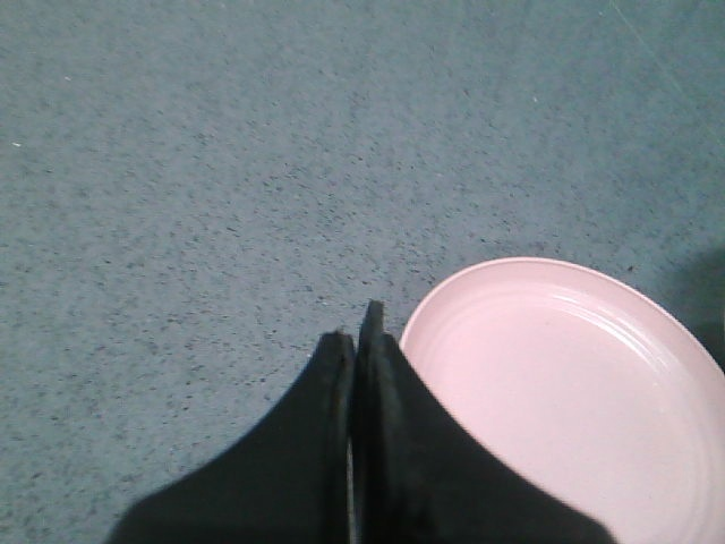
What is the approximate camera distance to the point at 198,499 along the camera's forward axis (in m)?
0.059

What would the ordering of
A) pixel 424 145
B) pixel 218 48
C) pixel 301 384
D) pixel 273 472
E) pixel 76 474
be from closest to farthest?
pixel 273 472, pixel 301 384, pixel 76 474, pixel 424 145, pixel 218 48

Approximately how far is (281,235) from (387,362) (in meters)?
0.292

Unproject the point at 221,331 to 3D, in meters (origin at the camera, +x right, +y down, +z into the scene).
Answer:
(-0.086, 0.051, 0.336)

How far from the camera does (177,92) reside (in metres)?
0.473

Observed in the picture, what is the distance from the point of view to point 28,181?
0.394 metres

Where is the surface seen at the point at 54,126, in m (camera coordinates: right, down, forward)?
(-0.237, -0.093, 0.431)

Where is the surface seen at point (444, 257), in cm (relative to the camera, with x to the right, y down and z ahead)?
(5.7, 0.8, 39.0)

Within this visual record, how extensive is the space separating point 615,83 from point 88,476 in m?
0.550

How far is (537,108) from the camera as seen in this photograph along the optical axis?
516mm

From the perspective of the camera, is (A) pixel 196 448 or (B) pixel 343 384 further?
(A) pixel 196 448

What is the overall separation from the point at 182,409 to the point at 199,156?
0.202 meters

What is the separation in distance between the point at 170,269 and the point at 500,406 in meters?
0.221

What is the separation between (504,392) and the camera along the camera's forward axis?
1.073 feet

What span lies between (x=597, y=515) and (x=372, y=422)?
253mm

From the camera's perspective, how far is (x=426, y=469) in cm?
6.8

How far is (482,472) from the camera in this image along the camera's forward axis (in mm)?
68

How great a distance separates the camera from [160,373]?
315 mm

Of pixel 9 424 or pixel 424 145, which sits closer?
pixel 9 424

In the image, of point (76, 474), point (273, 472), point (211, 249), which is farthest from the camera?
point (211, 249)

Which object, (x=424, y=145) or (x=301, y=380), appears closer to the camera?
(x=301, y=380)

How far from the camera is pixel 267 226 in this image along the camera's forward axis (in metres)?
0.392

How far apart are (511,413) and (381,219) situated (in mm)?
162
